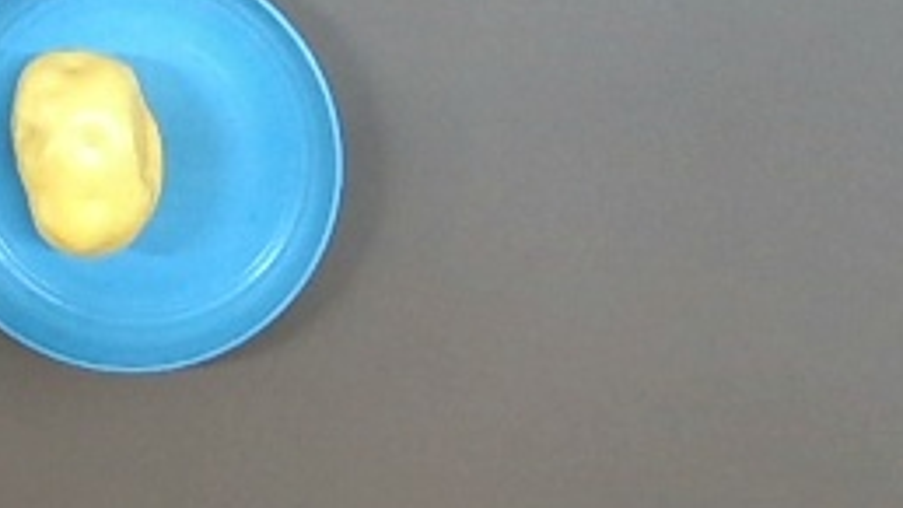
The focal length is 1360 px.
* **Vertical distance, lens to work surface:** 63.4 cm
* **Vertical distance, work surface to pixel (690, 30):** 0.0 cm
